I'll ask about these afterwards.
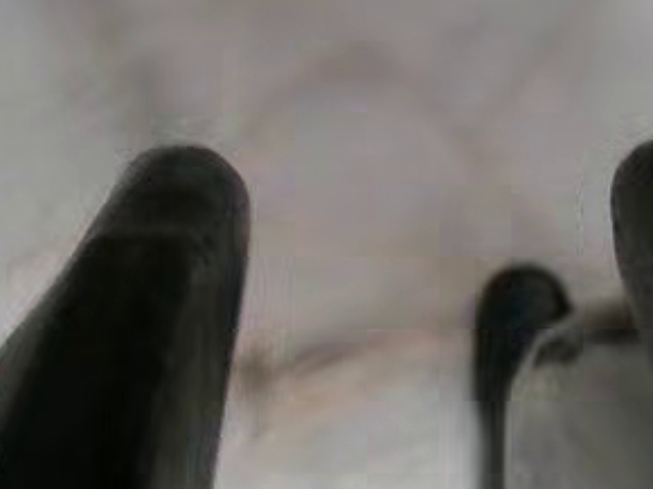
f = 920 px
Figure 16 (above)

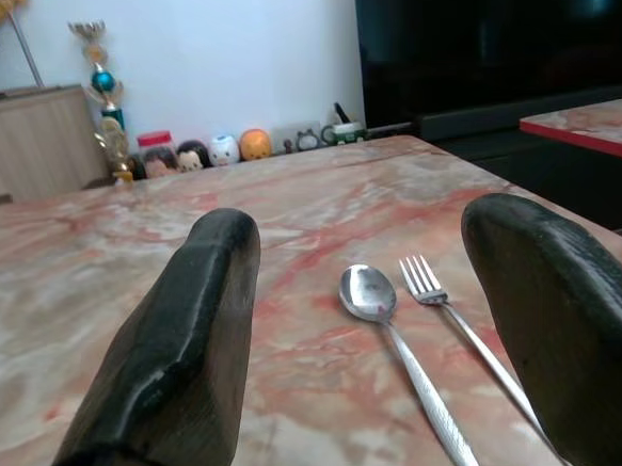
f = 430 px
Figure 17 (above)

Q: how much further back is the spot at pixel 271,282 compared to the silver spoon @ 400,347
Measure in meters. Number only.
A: 0.113
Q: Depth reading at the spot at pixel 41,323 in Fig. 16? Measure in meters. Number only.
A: 0.067
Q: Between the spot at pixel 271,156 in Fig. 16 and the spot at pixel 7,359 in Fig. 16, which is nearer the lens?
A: spot at pixel 7,359 in Fig. 16
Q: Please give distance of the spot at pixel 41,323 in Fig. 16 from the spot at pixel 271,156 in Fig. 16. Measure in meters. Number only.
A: 0.564
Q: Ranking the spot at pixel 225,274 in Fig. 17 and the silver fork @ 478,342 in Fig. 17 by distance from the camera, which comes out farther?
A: silver fork @ 478,342 in Fig. 17
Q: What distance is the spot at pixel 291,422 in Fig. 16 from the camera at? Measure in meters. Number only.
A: 0.629
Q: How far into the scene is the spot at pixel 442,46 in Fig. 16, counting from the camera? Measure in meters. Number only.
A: 0.627
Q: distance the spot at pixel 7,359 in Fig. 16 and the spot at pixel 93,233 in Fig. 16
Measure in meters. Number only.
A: 0.015
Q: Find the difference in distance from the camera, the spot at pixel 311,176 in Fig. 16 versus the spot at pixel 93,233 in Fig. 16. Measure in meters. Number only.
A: 0.548
